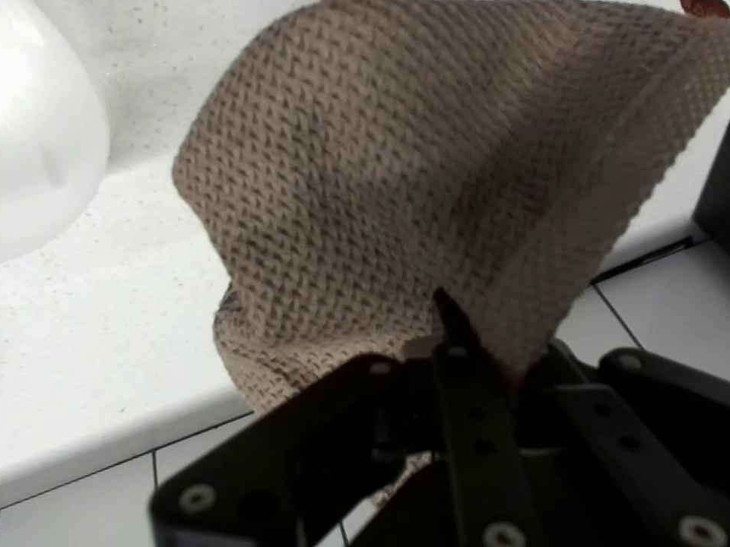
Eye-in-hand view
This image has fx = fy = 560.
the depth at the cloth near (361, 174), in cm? 16.1
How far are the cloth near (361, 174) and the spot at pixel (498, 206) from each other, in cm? 4.0
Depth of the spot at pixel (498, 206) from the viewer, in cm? 15.6
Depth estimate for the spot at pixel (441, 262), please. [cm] 16.0
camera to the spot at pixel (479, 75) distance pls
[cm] 15.4
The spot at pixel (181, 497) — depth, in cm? 8.6
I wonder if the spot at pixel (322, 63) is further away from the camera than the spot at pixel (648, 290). Nope.
